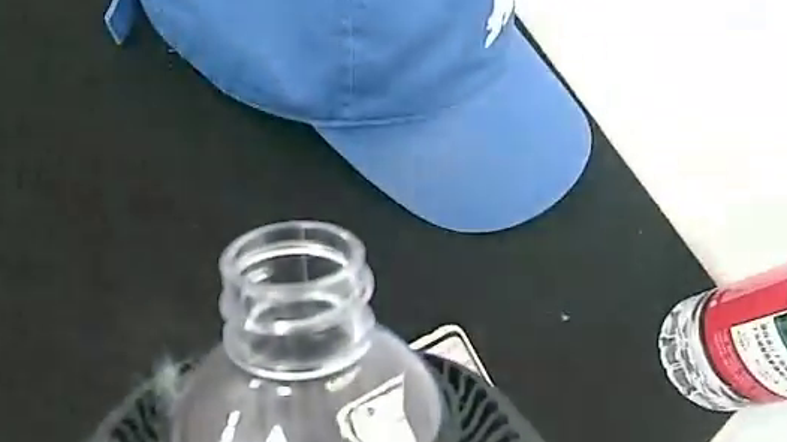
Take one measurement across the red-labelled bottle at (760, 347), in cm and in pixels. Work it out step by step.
Physical size ≈ 5.5 cm
Edges: (748, 279), (771, 401)
Size in pixels = √((771 − 748)² + (401 − 279)²) = 124 px
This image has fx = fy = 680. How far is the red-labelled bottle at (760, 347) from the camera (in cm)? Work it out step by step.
Distance = focal length × physical size / size in pixels = 680 × 5.5 / 124 = 30.2 cm
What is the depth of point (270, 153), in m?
0.314
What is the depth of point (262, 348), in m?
0.104
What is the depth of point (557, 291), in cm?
34.3
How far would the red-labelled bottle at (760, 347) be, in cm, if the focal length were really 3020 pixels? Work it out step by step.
Distance = focal length × physical size / size in pixels = 3020 × 5.5 / 124 = 134.0 cm
